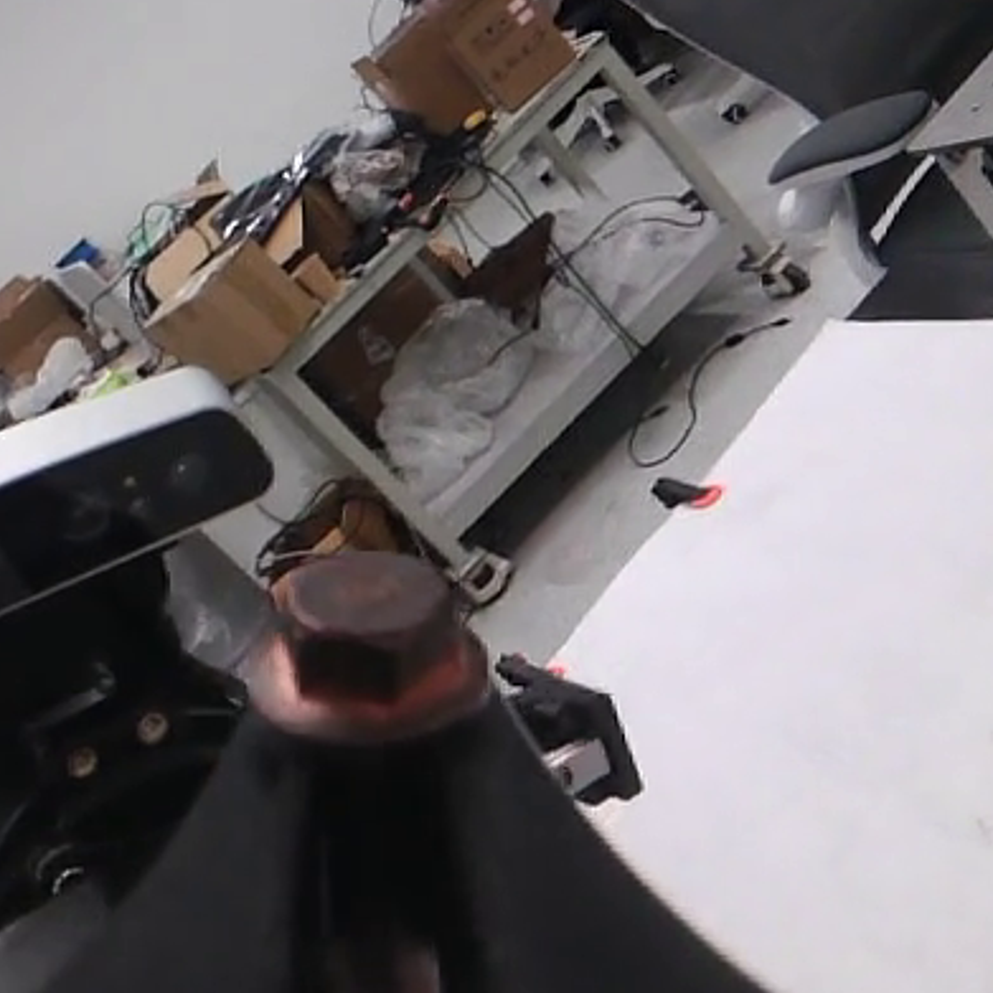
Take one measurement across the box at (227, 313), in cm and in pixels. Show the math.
True size ≈ 19.1 cm
Edge pixels: (193, 279), (272, 358)
Size in the image = √((272 - 193)² + (358 - 279)²) = 112 px
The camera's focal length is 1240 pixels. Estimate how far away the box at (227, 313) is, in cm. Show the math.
Distance from the camera = focal length · true size / size in the image = 1240 · 19.1 / 112 = 211.5 cm
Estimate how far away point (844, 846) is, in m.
0.53
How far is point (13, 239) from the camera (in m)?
3.24
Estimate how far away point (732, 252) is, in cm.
231.6
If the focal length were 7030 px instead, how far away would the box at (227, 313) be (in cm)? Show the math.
Distance from the camera = focal length · true size / size in the image = 7030 · 19.1 / 112 = 1198.9 cm
